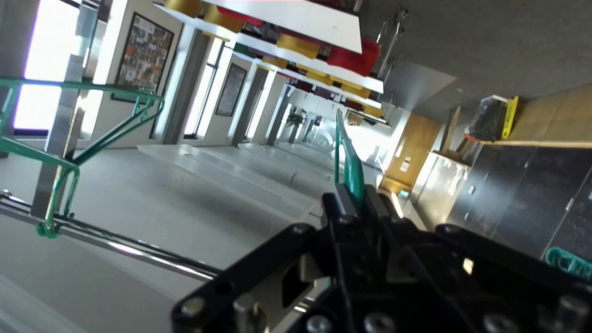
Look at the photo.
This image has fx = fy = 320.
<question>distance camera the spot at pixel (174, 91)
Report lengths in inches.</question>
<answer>Around 223.7 in.</answer>
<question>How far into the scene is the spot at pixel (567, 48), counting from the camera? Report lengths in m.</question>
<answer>Around 2.743 m.</answer>
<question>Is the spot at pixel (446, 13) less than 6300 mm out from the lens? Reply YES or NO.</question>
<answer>YES.</answer>
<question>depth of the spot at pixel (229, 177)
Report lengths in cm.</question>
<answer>Around 420.4 cm.</answer>
